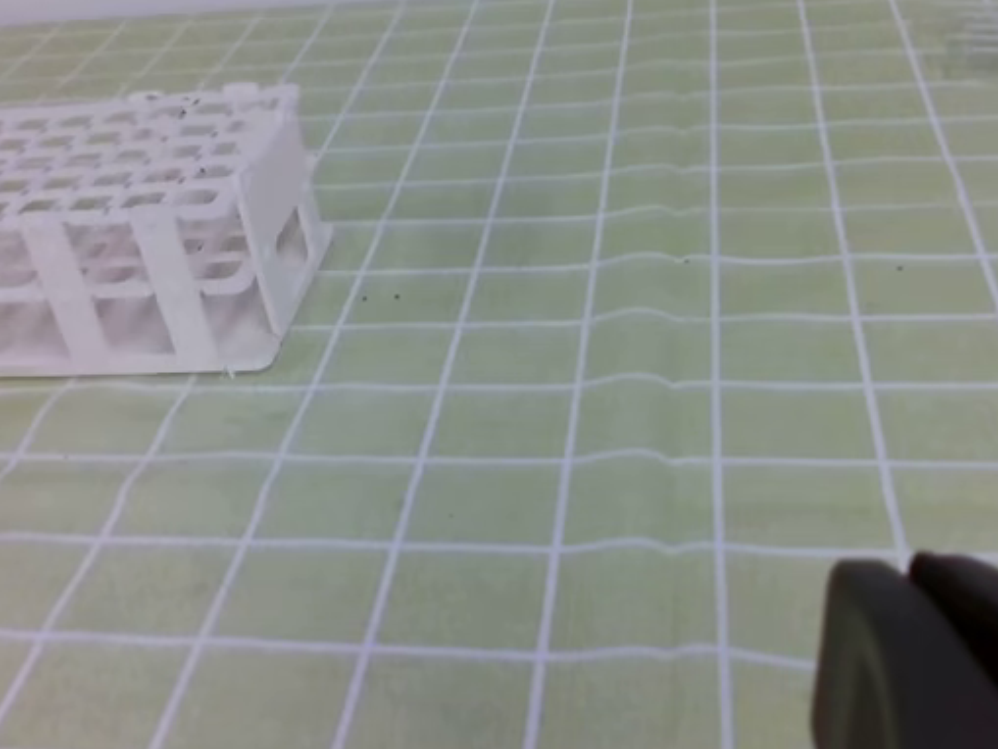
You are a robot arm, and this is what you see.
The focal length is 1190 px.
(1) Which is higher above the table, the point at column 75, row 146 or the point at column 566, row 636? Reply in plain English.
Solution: The point at column 75, row 146 is higher.
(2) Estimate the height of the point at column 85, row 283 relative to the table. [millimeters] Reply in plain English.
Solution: Its height is 41 millimetres.
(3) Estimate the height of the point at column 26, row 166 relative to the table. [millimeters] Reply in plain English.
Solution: Its height is 63 millimetres.
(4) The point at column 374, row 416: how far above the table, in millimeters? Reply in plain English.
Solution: It's 0 millimetres up.
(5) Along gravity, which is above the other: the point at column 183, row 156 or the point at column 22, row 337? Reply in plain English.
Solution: It's the point at column 183, row 156.
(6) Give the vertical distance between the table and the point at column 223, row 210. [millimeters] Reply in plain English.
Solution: It's 65 millimetres up.
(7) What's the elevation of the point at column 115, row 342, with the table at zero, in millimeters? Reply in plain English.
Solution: Its height is 16 millimetres.
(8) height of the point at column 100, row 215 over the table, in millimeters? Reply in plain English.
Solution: It's 66 millimetres up.
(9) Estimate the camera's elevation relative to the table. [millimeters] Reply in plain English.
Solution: It's 240 millimetres up.
